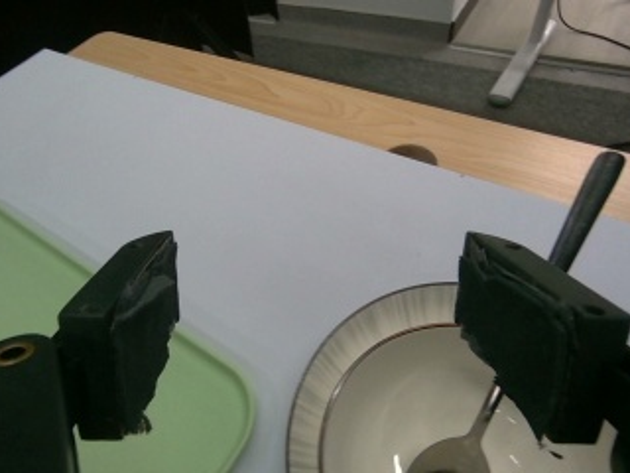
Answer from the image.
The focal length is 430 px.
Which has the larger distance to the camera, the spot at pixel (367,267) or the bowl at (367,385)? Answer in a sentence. From the camera's viewpoint, the farther of the spot at pixel (367,267) and the bowl at (367,385) is the spot at pixel (367,267).
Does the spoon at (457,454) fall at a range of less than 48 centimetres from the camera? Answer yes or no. yes
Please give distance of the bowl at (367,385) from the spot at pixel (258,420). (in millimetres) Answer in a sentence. Measured point to point, the bowl at (367,385) and the spot at pixel (258,420) are 80 millimetres apart.
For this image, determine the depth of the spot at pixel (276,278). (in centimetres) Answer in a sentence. The z-distance from the camera to the spot at pixel (276,278) is 31.2 centimetres.
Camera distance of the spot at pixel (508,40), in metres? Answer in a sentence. Along the camera's viewing axis, the spot at pixel (508,40) is 1.589 metres out.
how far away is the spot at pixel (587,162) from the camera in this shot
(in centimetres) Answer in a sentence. The z-distance from the camera to the spot at pixel (587,162) is 37.8 centimetres.
